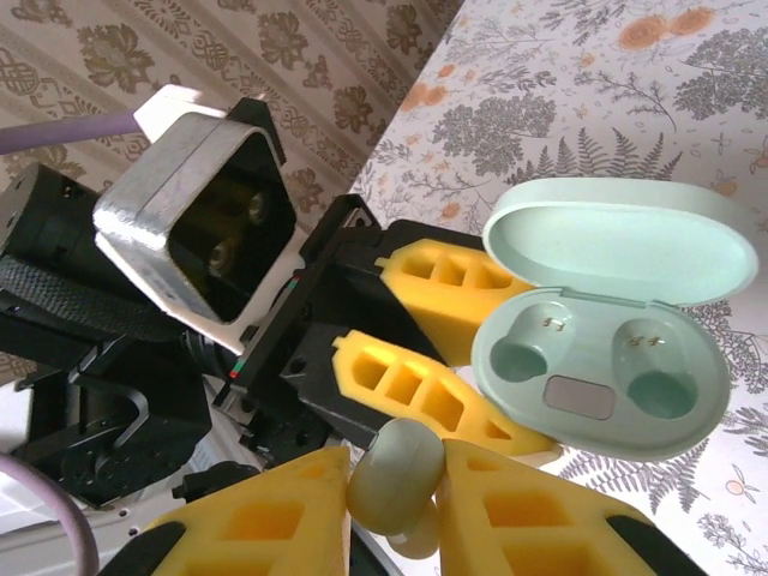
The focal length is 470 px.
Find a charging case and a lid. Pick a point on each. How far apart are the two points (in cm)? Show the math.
Charging case: at (593, 360), depth ≈ 11.6 cm
Lid: at (643, 240), depth ≈ 11.0 cm
Difference across the image ≈ 3.1 cm
Depth difference = 11.6 - 11.0 = 0.6 cm
Distance = sqrt(difference across the image^2 + depth difference^2) = sqrt(3.1^2 + 0.6^2) = 3.2 cm
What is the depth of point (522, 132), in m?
0.500
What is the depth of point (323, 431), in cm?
16.2
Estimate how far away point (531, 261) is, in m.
0.132
